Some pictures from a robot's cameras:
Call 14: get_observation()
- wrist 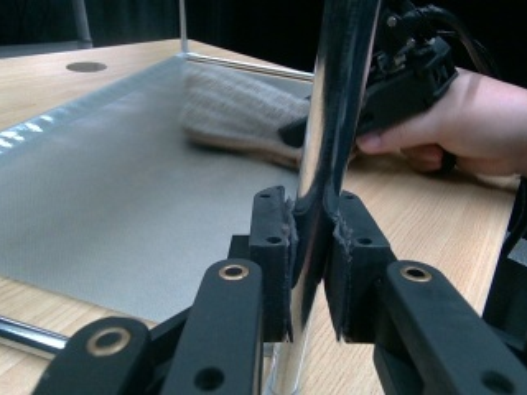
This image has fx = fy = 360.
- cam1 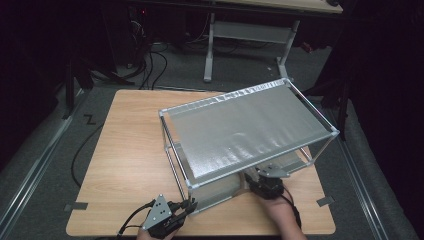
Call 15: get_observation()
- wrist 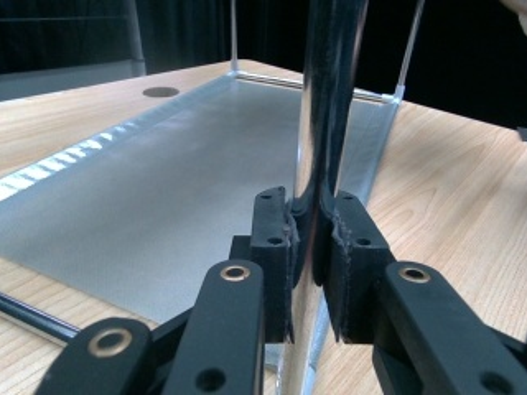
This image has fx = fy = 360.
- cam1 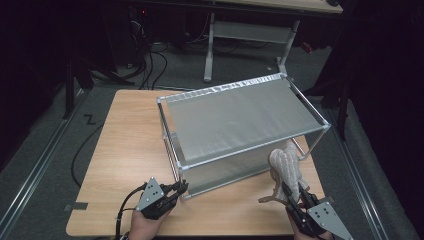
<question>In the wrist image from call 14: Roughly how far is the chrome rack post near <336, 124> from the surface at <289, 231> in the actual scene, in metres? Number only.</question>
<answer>0.027</answer>
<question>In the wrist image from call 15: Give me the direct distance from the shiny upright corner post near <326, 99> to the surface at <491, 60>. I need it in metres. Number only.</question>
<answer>1.040</answer>
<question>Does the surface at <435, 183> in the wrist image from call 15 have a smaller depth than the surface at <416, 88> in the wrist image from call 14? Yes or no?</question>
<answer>no</answer>
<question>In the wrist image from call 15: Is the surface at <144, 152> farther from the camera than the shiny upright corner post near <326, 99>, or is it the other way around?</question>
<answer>surface at <144, 152></answer>
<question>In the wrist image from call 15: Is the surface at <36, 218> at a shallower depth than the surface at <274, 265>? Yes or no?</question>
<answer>no</answer>
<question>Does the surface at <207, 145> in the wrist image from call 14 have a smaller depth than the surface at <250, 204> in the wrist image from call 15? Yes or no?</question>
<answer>no</answer>
